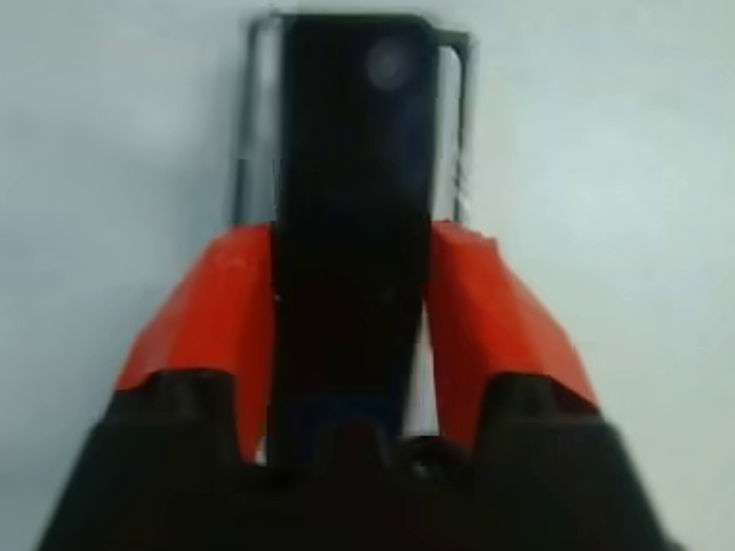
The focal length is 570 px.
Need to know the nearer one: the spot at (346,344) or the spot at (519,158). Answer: the spot at (346,344)
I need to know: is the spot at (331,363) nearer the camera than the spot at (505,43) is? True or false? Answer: true
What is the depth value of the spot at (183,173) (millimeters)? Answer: 136 millimetres
